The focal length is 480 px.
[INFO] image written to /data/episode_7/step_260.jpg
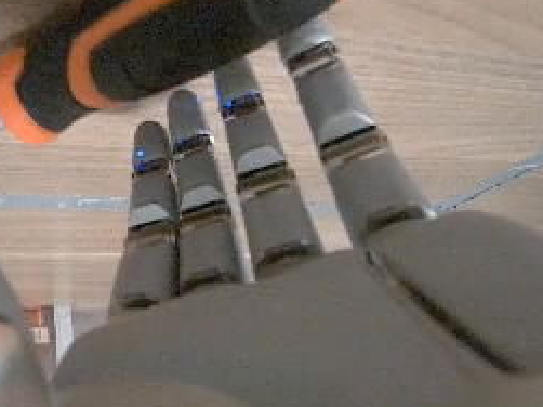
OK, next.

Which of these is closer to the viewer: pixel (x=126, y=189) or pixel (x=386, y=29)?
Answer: pixel (x=386, y=29)
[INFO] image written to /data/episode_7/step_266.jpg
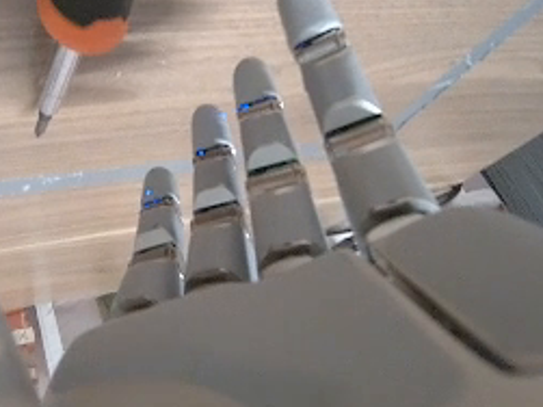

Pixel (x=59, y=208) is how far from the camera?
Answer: approximately 31.7 cm
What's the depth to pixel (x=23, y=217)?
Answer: approximately 30.6 cm
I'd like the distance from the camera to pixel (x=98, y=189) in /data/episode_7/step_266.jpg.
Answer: approximately 31.4 cm
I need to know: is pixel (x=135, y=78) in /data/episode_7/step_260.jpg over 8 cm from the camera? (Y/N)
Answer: Y
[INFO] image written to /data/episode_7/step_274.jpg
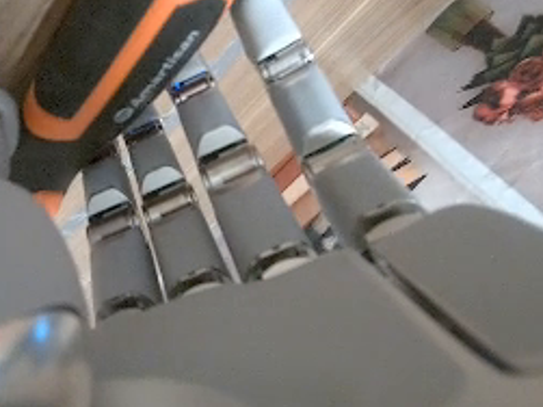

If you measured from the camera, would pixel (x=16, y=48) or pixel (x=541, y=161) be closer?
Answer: pixel (x=16, y=48)
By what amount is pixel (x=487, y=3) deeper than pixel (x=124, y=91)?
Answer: approximately 35.0 cm
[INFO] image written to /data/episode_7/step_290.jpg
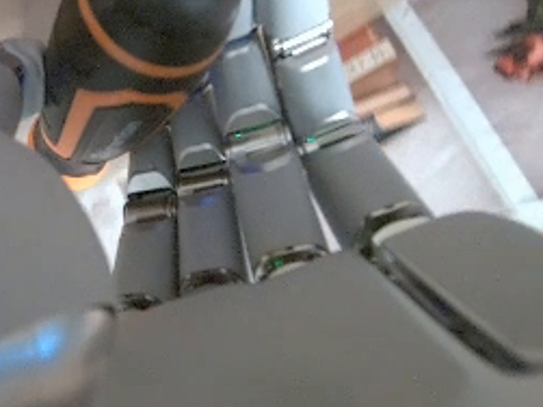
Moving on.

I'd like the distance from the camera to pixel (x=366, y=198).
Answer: approximately 10.4 cm
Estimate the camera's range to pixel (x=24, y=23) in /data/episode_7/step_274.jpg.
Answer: approximately 12.3 cm
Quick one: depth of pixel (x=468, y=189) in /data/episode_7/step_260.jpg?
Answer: approximately 38.0 cm
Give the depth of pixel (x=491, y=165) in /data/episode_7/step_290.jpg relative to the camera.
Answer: approximately 45.6 cm
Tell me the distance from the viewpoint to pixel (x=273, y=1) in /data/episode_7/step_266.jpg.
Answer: approximately 22.5 cm
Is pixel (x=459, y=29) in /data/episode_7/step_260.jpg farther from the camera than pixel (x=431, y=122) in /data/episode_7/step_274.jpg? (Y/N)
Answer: N
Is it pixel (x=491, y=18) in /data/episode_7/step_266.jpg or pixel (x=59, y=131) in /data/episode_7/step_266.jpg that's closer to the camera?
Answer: pixel (x=59, y=131) in /data/episode_7/step_266.jpg
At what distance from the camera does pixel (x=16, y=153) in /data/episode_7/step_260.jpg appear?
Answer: approximately 20.8 cm
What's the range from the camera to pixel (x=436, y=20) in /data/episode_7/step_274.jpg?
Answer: approximately 48.5 cm
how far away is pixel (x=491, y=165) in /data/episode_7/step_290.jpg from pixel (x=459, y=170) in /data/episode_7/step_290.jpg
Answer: approximately 2.1 cm
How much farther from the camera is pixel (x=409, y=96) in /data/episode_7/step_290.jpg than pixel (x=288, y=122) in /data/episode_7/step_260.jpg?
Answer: 22.4 cm
